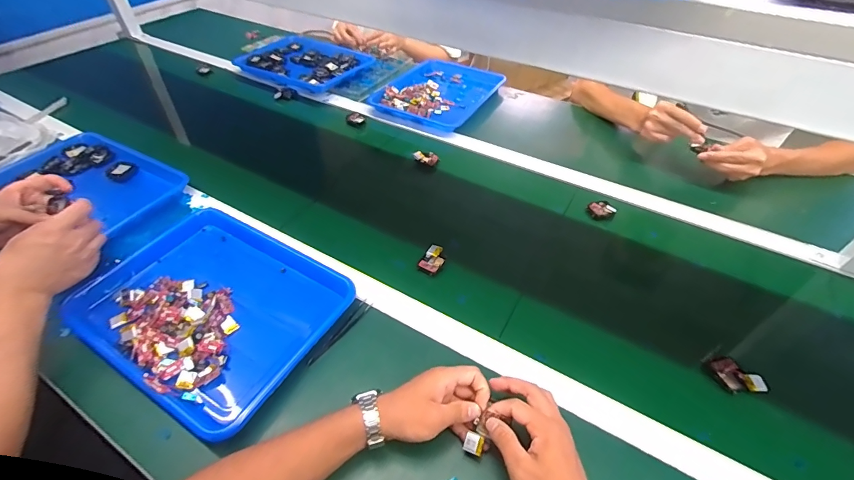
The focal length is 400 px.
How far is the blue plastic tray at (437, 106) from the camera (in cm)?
105.0
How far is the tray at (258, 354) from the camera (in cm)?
56.5
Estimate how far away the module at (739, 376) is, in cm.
50.9
